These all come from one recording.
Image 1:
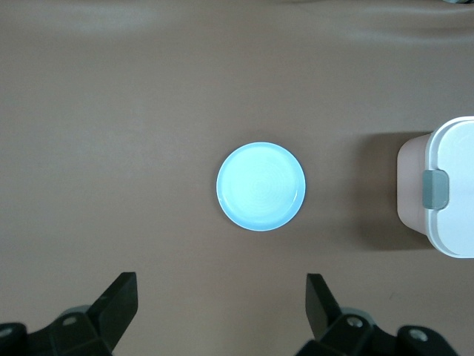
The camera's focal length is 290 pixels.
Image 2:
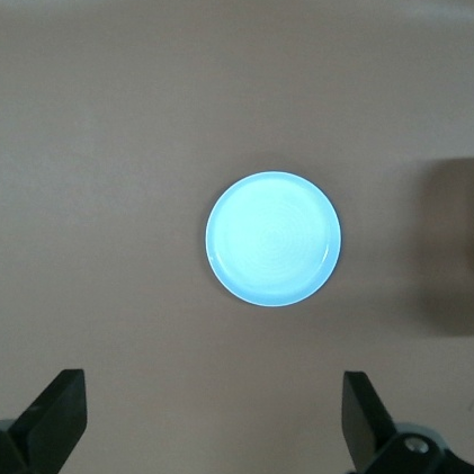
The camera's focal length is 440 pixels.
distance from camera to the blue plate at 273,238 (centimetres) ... 61.3
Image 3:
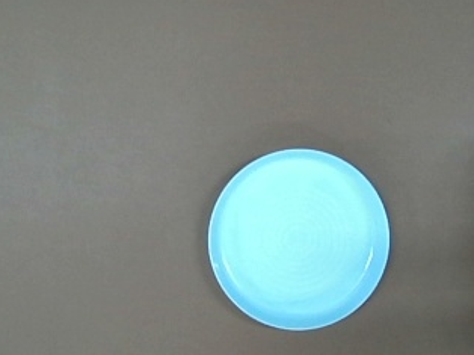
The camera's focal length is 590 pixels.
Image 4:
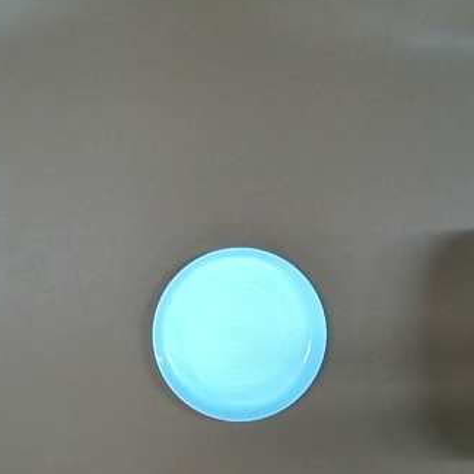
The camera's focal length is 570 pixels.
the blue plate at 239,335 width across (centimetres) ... 18.8
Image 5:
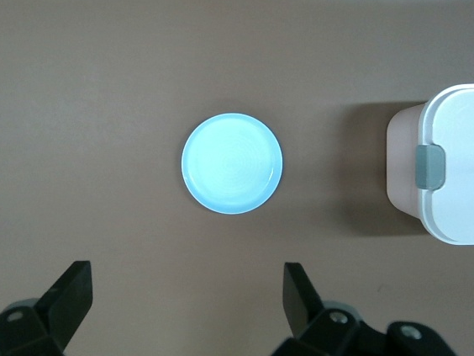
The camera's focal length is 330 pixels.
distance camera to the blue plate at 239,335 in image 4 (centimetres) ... 61.7
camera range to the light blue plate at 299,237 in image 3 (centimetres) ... 61.3
